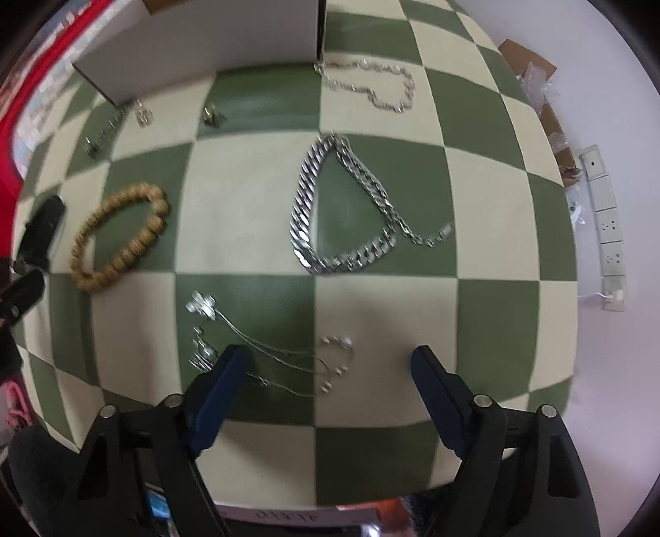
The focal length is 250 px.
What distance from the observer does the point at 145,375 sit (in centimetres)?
10.6

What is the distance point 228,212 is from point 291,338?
0.213 ft

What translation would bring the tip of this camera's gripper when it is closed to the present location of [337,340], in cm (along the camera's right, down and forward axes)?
(0.3, -1.0, -1.8)

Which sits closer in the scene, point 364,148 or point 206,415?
point 206,415

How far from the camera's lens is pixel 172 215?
4.28 inches

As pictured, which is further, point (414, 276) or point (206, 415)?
point (414, 276)

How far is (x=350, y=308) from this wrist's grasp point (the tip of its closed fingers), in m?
0.031

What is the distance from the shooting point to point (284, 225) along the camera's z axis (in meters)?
0.112

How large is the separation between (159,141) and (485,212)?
0.626ft

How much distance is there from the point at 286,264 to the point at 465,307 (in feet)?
0.297

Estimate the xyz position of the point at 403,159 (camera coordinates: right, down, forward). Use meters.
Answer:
(0.038, -0.062, 0.115)

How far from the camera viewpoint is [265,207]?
0.365 ft

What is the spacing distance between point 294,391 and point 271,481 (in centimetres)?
6.3

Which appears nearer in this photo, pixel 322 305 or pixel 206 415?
pixel 206 415

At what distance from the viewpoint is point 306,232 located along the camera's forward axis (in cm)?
11.2

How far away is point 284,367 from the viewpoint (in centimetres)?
11.0

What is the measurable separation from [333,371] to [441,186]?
10.6 cm

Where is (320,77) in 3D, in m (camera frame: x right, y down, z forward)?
(-0.005, -0.120, 0.115)

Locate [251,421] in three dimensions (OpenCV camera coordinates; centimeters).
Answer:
(-3.8, 6.9, 10.8)

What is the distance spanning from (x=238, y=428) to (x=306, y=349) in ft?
0.187

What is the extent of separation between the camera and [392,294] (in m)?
0.113

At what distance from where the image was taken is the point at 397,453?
4.37 inches

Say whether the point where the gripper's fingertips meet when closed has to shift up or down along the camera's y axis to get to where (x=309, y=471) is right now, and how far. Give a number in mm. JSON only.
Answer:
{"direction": "down", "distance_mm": 66}

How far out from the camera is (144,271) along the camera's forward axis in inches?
4.22

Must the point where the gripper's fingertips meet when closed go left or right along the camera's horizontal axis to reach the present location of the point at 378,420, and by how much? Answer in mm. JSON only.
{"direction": "right", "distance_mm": 24}
